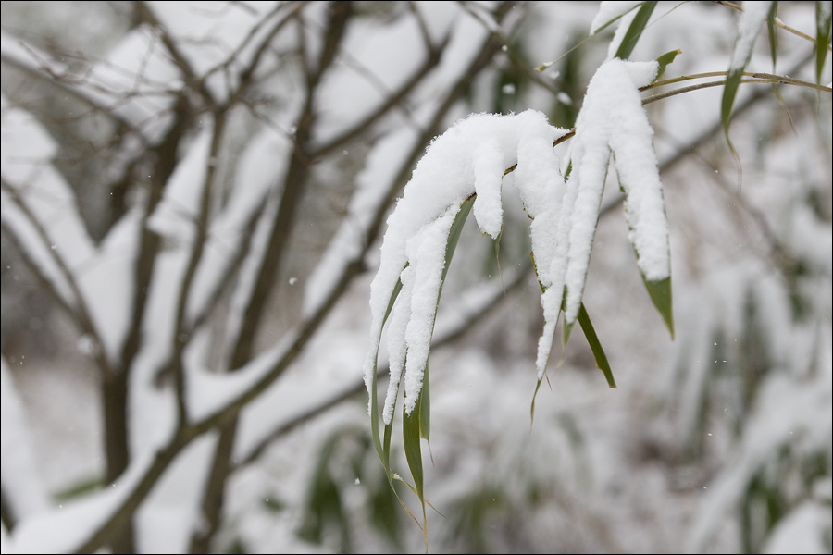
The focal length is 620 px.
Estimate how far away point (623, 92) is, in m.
0.31
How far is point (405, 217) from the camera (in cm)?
35.2
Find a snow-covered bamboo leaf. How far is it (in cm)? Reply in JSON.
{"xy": [633, 170], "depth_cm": 28.4}
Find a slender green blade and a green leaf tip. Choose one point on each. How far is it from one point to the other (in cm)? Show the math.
Slender green blade: at (376, 390), depth ≈ 34.1 cm
Green leaf tip: at (596, 347), depth ≈ 32.0 cm
Offset in the image plane ≈ 11.8 cm
Depth offset = 34.1 − 32.0 = 2.1 cm
Distance = √(offset in the image plane² + depth offset²) = √(11.8² + 2.1²) = 12.0 cm
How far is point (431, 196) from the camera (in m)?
0.35
